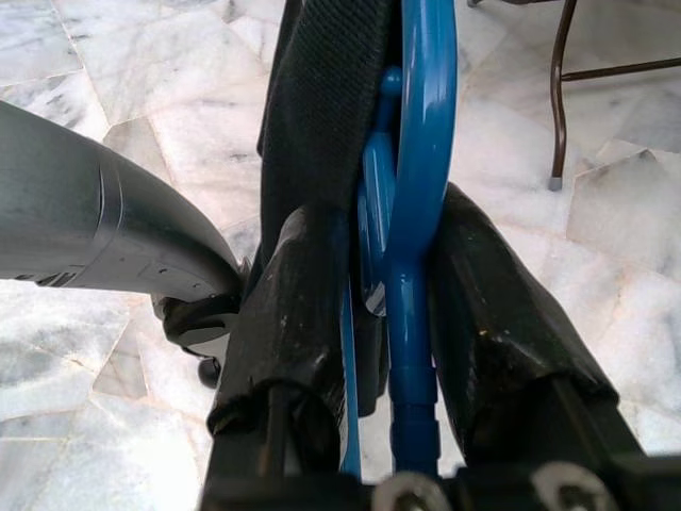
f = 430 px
Question: Less than 21 cm between the lens and pixel (281, 178)?
Answer: yep

Question: Report the point-to-point distance between pixel (281, 178) and pixel (75, 165). Reply in plain English.
Answer: It's about 17.0 cm.

Question: For pixel (185, 182) and pixel (477, 241), how much farther from the camera is the first? Reply in plain English.
Answer: About 84.9 cm.

Question: I'd like the distance from the camera to pixel (645, 268). Reply in plain English.
Answer: Estimated at 80.5 cm.

